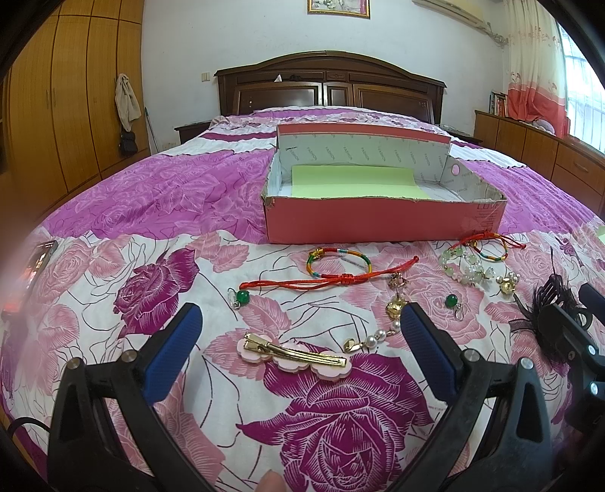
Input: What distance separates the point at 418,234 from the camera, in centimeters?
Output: It's about 20.3 centimeters away.
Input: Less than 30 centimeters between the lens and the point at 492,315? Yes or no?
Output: Yes
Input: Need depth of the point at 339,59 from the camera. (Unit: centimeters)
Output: It's 148.6 centimeters away.
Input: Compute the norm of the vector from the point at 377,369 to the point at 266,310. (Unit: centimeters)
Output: approx 8.1 centimeters
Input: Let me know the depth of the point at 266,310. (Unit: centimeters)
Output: About 15.0 centimeters.
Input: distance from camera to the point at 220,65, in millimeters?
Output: Depth: 1539 millimeters.
